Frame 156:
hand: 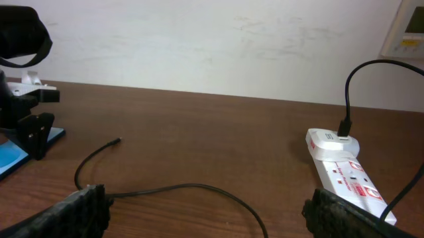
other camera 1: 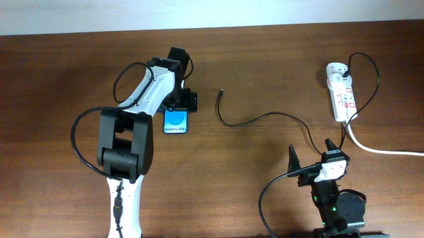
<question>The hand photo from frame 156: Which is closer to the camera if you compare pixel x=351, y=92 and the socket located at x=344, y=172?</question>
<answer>the socket located at x=344, y=172</answer>
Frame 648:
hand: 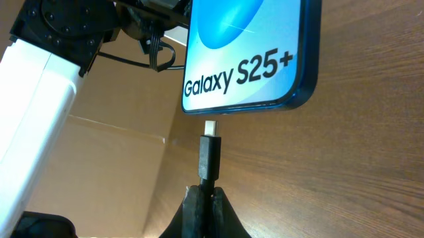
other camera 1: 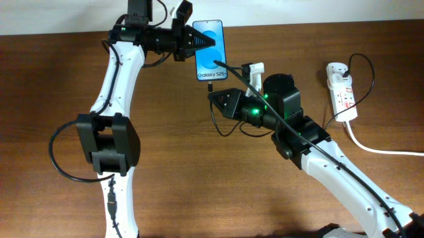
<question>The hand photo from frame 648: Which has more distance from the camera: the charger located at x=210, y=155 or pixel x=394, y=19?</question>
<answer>pixel x=394, y=19</answer>
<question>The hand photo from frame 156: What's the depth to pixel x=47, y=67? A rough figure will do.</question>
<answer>about 67 cm</answer>
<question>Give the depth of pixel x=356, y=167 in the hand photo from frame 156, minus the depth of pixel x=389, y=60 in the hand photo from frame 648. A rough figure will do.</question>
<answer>5 cm</answer>
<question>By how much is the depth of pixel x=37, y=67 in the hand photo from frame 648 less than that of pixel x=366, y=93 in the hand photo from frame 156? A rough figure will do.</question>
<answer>39 cm</answer>
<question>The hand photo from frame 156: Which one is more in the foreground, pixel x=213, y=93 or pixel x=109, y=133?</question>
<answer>pixel x=109, y=133</answer>
